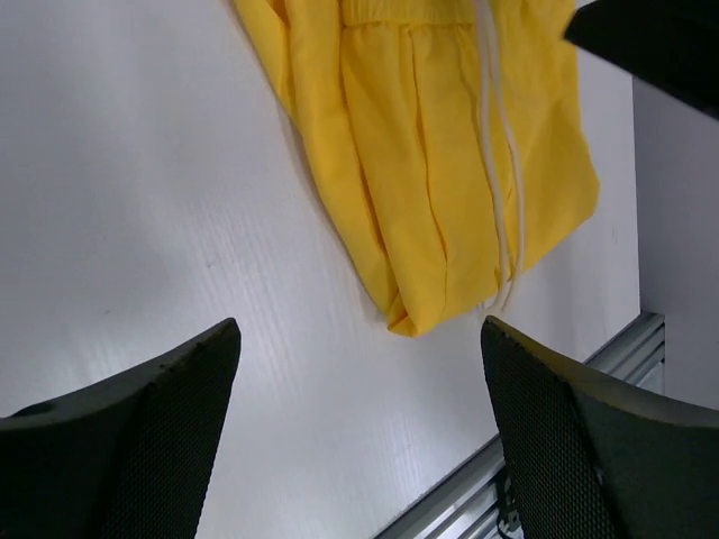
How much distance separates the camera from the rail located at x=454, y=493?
38.9 cm
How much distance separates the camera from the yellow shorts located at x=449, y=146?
27.0 cm
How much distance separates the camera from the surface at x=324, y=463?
29.8 cm
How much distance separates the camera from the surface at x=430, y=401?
35.6 cm
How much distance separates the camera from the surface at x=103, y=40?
19.2 cm
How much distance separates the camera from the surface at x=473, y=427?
39.7 cm
